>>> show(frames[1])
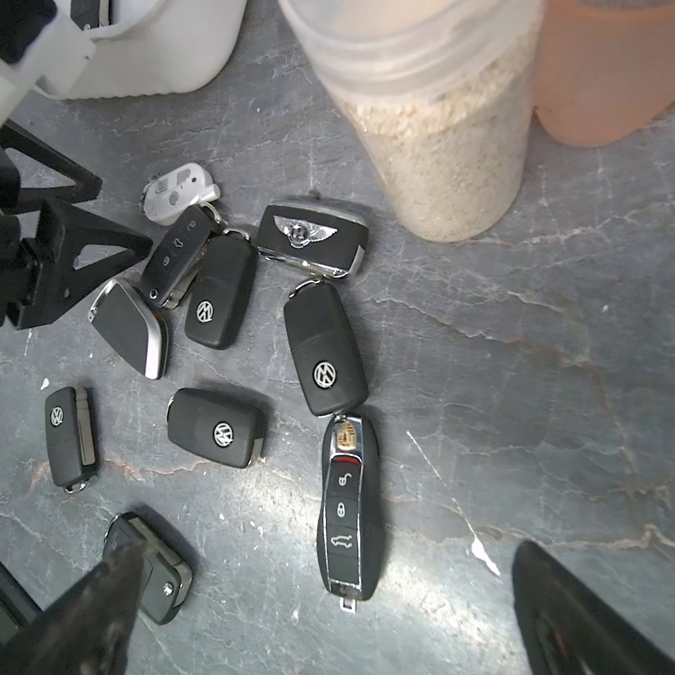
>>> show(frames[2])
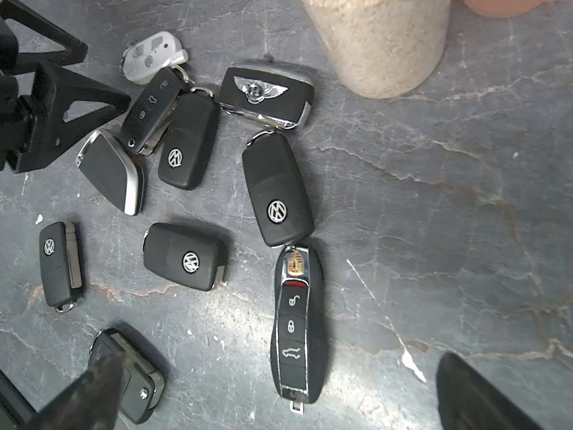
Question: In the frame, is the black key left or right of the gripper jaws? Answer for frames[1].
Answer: left

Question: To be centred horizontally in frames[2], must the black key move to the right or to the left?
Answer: right

